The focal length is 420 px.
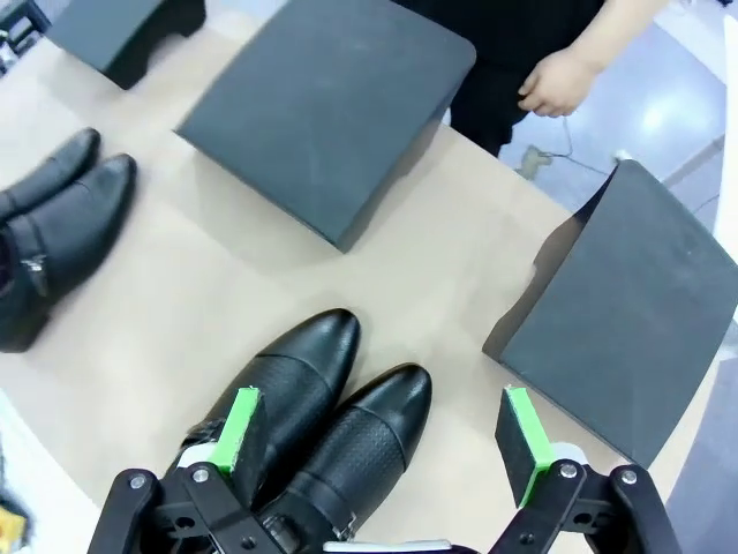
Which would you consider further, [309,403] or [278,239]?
[278,239]

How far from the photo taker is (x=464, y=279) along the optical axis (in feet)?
1.372

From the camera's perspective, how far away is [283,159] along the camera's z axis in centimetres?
36.3

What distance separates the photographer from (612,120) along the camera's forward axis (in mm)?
1524

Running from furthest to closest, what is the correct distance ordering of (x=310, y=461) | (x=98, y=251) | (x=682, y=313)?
(x=98, y=251) → (x=682, y=313) → (x=310, y=461)

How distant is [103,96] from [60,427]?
16.95 inches

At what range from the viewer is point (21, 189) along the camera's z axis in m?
0.338

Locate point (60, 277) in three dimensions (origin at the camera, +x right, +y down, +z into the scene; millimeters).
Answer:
(-321, -8, 351)

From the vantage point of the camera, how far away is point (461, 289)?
416 millimetres

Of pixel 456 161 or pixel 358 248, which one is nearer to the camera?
pixel 358 248

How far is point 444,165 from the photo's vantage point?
45.2cm

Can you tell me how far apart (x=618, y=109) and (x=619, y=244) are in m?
1.695

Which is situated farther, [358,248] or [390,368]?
[358,248]

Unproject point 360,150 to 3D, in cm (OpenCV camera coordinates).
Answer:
(-0.9, -12.0, 35.9)

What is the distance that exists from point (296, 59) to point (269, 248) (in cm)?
19.4

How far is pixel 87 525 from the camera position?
321mm

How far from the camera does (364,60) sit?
14.30 inches

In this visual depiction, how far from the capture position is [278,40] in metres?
0.372

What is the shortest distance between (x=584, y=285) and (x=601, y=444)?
0.603 feet

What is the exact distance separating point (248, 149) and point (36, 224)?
9.32 inches

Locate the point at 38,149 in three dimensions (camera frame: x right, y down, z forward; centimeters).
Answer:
(-46.1, -18.9, 42.9)

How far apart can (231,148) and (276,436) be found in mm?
261

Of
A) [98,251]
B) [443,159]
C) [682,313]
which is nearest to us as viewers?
[682,313]
